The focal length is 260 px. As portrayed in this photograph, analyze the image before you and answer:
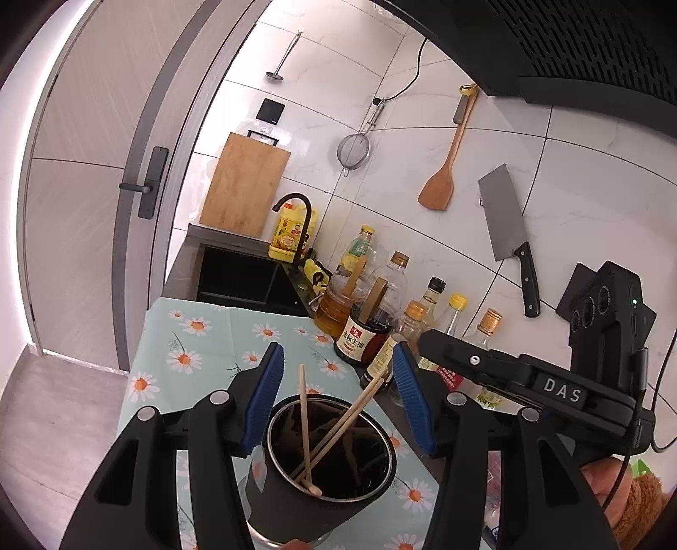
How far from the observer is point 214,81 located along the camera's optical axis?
656 millimetres

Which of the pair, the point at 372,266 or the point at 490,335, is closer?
the point at 490,335

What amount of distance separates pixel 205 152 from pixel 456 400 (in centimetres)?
102.1

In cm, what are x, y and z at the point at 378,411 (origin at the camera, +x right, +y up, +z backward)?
(7.0, -23.5, -43.9)

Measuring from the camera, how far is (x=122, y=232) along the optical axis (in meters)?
0.758

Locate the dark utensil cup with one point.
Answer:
(326, 457)

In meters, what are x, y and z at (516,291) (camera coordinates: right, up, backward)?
(0.303, -0.013, -0.378)

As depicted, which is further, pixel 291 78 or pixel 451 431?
pixel 291 78

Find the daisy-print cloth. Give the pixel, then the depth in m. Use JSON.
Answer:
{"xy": [203, 334], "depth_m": 0.444}

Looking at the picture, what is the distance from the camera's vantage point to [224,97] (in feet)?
2.305

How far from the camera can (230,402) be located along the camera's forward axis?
0.244 feet

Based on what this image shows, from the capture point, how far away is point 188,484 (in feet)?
0.617

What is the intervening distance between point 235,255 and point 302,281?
27.9 cm

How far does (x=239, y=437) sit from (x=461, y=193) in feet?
1.921

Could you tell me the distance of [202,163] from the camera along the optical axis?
79.2cm

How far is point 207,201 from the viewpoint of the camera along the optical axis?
84.2 cm

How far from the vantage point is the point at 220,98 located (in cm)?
69.9

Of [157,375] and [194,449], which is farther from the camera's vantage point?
[157,375]

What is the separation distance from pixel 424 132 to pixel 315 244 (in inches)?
25.08
